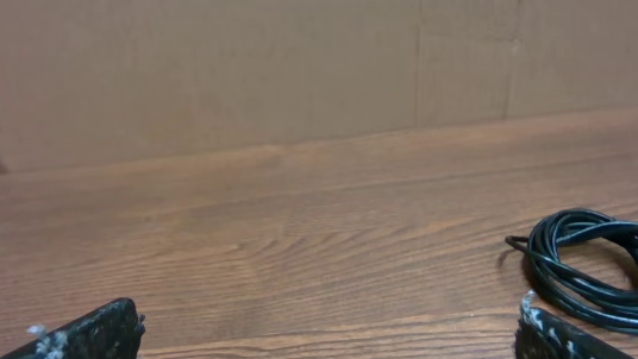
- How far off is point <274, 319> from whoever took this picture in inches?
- Close to 12.3 inches.
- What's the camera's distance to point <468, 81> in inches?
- Its depth is about 23.2 inches.
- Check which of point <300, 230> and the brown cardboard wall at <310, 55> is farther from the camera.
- the brown cardboard wall at <310, 55>
